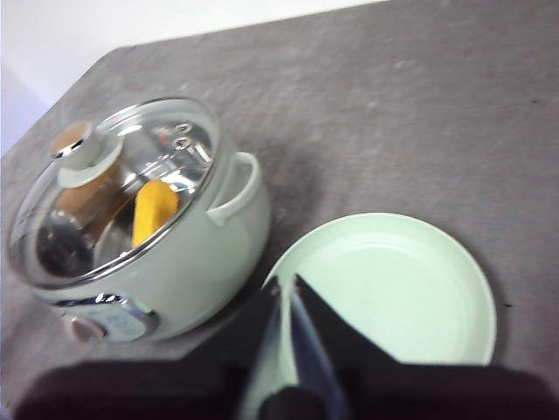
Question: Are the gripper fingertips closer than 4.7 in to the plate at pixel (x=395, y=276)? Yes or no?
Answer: no

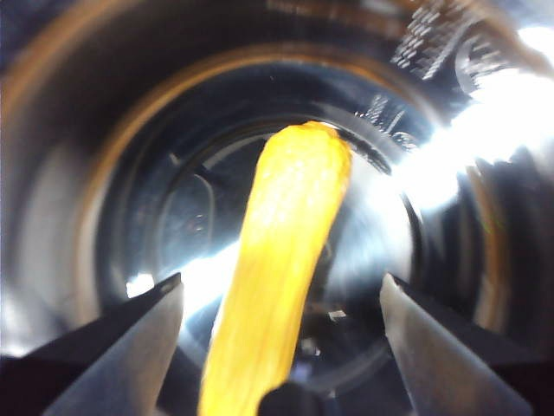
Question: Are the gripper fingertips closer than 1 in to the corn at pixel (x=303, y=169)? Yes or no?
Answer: no

